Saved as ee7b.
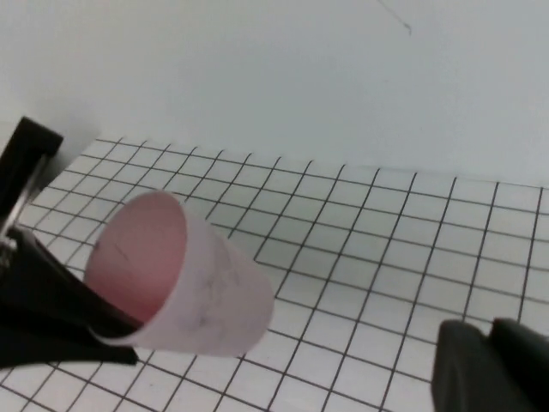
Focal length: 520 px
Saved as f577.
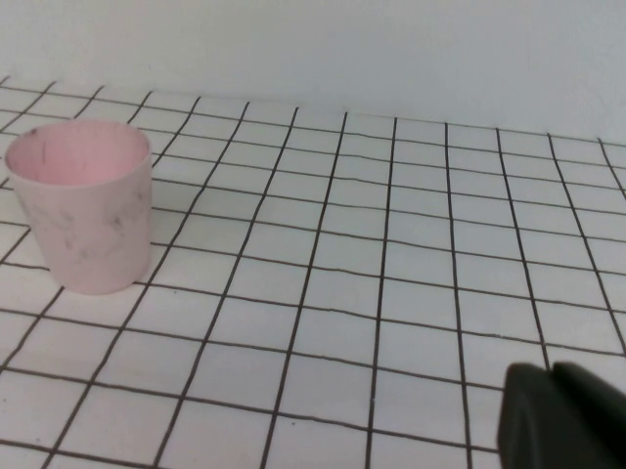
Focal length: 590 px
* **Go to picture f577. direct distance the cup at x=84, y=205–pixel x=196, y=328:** 9.1 centimetres
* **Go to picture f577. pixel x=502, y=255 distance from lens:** 41.6 centimetres
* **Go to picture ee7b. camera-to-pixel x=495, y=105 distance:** 54.6 centimetres
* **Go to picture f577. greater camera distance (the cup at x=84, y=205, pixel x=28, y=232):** pixel x=28, y=232
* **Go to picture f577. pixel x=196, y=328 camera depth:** 33.9 centimetres
